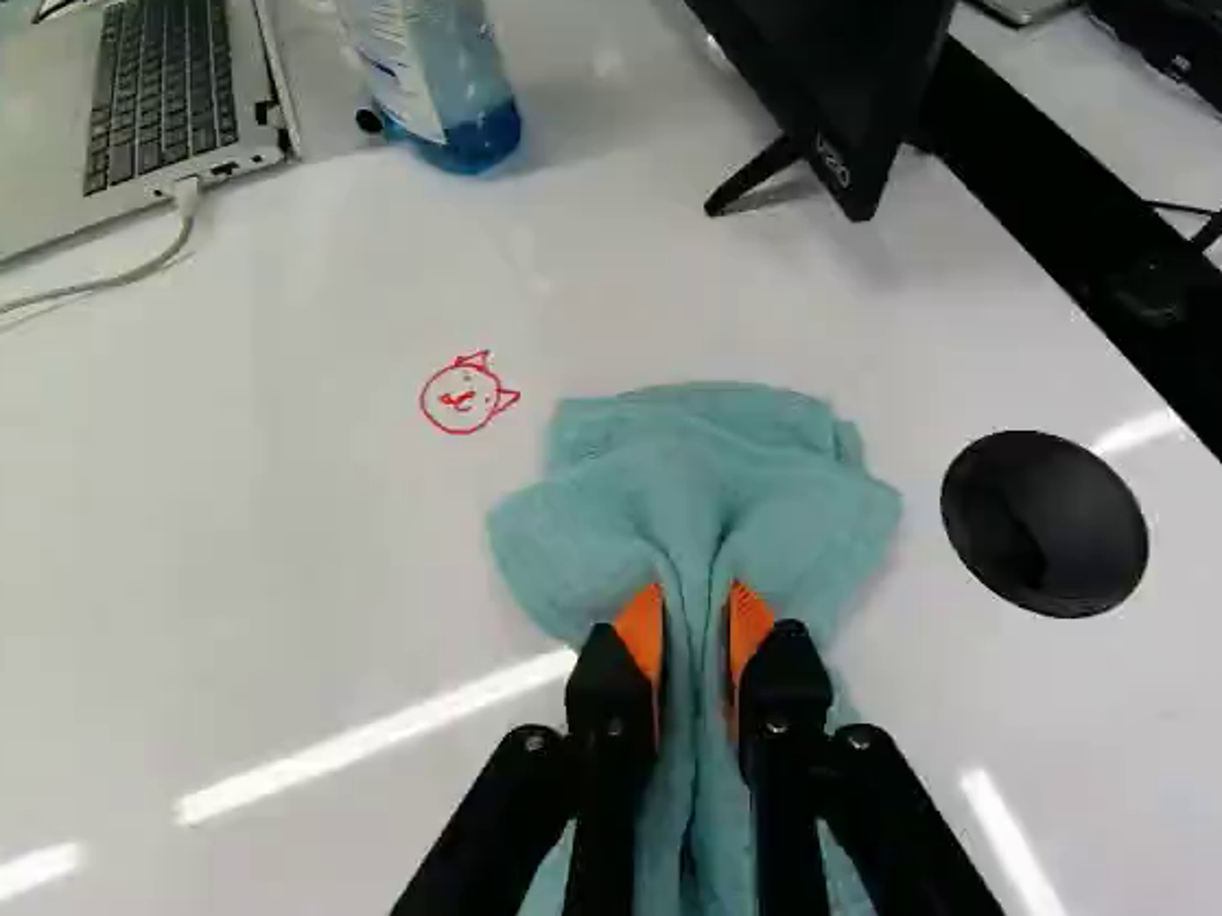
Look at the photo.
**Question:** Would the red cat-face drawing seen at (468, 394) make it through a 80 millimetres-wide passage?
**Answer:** Yes.

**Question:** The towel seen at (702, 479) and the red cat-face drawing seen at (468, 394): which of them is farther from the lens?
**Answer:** I think the red cat-face drawing.

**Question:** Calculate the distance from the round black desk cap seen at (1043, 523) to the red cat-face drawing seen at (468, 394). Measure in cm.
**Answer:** Around 27.9 centimetres, point to point.

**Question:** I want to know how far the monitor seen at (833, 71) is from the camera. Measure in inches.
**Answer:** Somewhere near 8.8 inches.

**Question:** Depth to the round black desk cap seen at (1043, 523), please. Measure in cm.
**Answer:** Maybe 23.2 centimetres.

